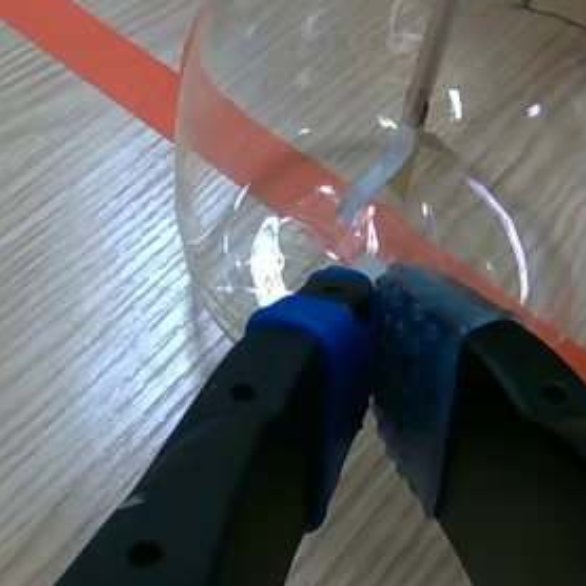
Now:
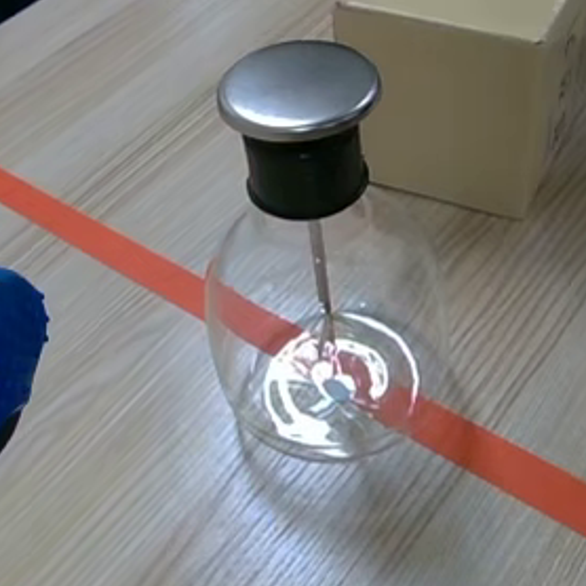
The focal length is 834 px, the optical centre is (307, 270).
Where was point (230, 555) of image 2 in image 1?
hidden
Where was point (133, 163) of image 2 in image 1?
out of view
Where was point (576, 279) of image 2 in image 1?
out of view
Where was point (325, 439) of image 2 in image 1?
hidden
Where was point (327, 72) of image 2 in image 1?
out of view
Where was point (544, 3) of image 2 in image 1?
out of view
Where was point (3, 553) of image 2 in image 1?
out of view
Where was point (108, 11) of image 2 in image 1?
out of view
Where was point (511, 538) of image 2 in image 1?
out of view
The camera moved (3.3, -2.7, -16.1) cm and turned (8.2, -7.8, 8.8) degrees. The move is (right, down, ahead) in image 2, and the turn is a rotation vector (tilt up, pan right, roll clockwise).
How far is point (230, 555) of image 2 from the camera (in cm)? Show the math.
Match in image 1: hidden, so can't triangulate
Estimated depth ≈ 31.3 cm
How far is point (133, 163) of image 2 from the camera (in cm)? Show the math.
Match in image 1: out of view, so can't triangulate
Estimated depth ≈ 47.8 cm
